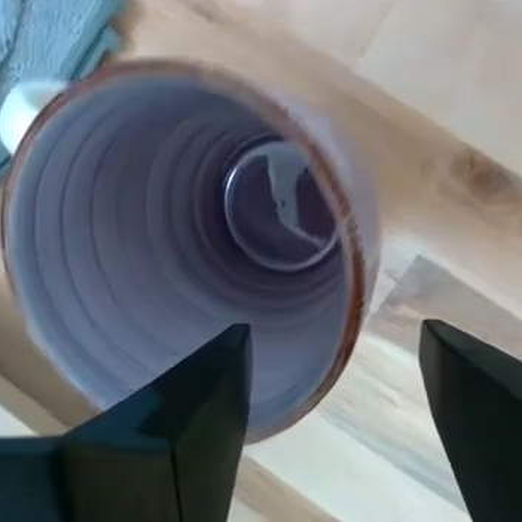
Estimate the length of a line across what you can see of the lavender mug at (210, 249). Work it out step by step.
Actual size ≈ 8.4 cm
Edges: (4, 204), (372, 285)
Size in the image = √((372 - 4)² + (285 - 204)²) = 377 px
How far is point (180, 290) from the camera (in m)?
0.156
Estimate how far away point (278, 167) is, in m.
0.186
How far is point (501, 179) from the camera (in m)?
0.175
